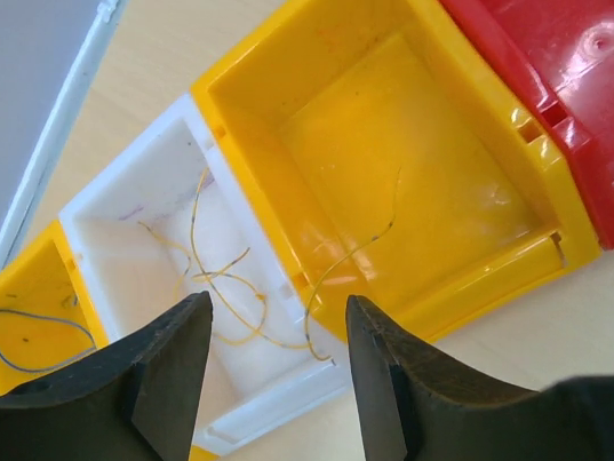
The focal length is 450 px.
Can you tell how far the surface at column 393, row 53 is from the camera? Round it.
Roughly 28 cm.
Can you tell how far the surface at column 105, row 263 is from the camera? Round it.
Roughly 27 cm.
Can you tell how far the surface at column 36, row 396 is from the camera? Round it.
Roughly 7 cm.
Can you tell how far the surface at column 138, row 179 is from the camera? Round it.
Roughly 27 cm.
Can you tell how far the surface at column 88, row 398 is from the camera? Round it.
Roughly 7 cm.
